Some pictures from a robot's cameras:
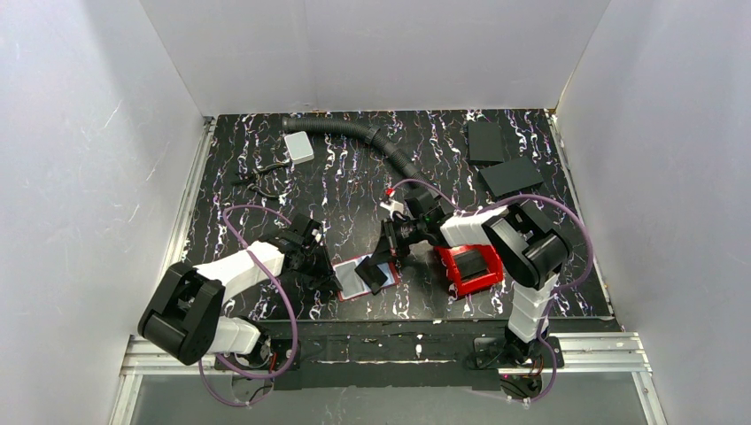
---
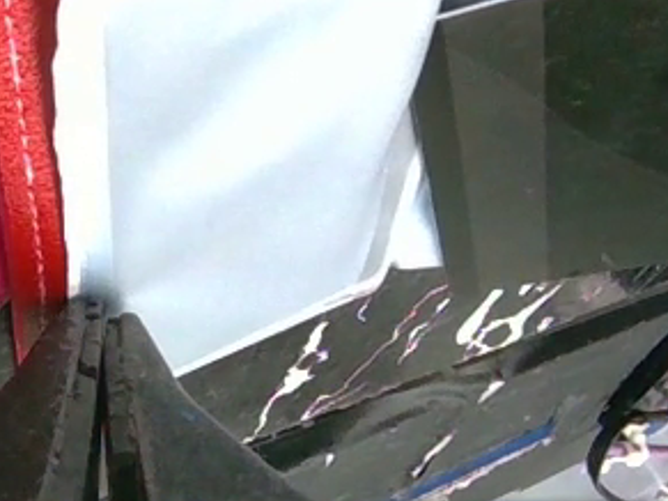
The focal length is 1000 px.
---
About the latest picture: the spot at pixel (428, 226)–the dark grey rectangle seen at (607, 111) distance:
1.5 in.
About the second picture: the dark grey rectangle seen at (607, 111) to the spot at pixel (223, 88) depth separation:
1.5 in.
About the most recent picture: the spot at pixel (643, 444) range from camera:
22.5 in.
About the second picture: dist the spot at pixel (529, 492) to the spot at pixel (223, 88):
16.6 in.
